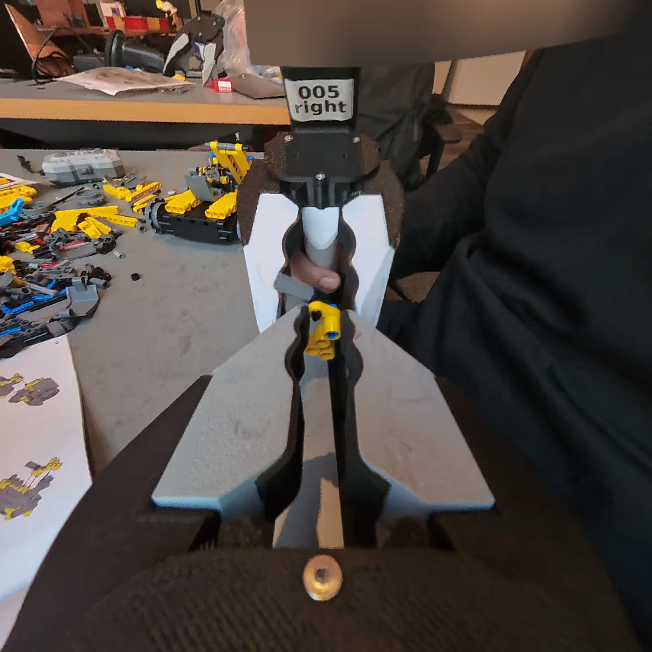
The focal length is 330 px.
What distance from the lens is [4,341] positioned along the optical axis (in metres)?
0.250

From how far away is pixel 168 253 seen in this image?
37.5cm

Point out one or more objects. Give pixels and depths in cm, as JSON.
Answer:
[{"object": "grey table", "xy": [169, 311], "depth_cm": 29.5}, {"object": "short grey beam", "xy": [292, 285], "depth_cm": 17.2}]

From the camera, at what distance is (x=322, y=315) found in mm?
144

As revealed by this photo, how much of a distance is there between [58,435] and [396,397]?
0.668 feet

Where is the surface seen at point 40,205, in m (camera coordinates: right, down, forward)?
(-0.361, -0.151, 0.435)

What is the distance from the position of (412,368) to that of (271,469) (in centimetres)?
5.0

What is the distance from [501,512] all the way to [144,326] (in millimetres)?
286

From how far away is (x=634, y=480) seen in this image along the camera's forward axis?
0.463 ft

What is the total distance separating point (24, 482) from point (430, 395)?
0.202 meters

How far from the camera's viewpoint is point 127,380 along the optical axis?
23.3 centimetres

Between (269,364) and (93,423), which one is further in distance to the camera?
(93,423)

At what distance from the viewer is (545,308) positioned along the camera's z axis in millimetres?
193

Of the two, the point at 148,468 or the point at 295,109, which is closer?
the point at 148,468

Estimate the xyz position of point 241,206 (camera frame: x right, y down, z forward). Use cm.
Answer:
(-4.9, -6.9, 20.0)

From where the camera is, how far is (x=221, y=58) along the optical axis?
3.122 feet

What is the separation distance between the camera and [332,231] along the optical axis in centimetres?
23.0

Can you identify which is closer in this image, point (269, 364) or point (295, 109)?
point (269, 364)
